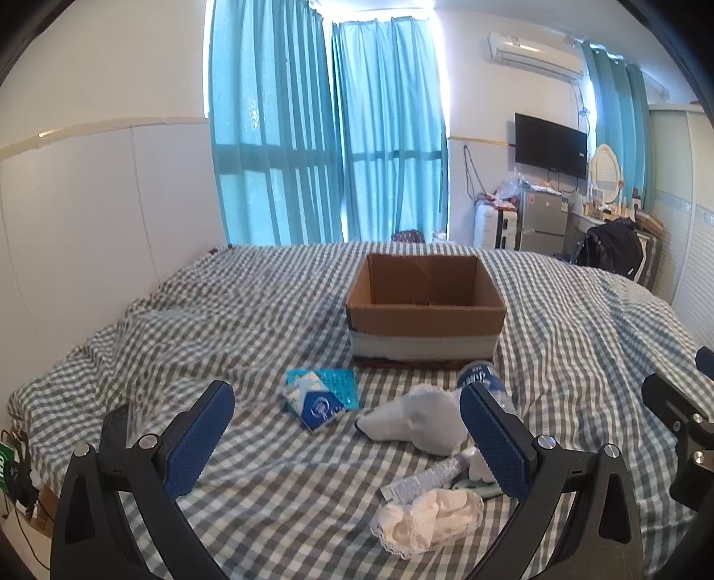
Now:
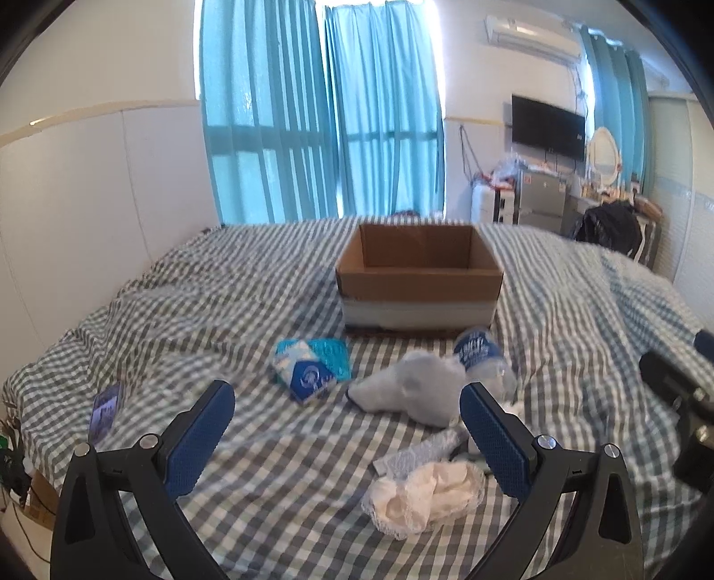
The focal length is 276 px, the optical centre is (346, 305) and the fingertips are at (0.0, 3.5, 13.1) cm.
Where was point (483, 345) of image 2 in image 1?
[485, 378]
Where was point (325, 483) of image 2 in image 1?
[336, 508]
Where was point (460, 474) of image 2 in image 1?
[461, 500]
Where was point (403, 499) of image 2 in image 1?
[409, 523]
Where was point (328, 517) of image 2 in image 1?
[338, 539]
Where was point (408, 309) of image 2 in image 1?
[415, 343]
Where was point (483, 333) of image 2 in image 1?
[486, 367]
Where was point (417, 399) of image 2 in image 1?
[423, 432]
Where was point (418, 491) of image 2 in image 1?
[422, 517]
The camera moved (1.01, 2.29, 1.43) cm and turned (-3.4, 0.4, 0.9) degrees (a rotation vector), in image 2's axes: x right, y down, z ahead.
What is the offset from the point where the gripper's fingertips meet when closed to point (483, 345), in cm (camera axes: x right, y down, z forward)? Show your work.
Match in image 1: (485, 378)
Lens distortion: too large to triangulate
Depth ≈ 29.3 cm
Right of the camera ≈ 16.1 cm
Down from the camera ≈ 4.7 cm
Offset = (right, down, depth) − fingertips = (16.1, 4.7, 29.3) − (0.0, 3.5, 13.1) = (16.1, 1.2, 16.2) cm
Between the fingers? no
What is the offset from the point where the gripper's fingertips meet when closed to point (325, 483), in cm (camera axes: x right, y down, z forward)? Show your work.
Match in image 1: (336, 508)
Lens distortion: too large to triangulate
Depth ≈ 20.6 cm
Right of the camera ≈ -1.8 cm
Down from the camera ≈ 15.7 cm
Offset = (right, down, depth) − fingertips = (-1.8, 15.7, 20.6) − (0.0, 3.5, 13.1) = (-1.8, 12.2, 7.5) cm
Between the fingers? no
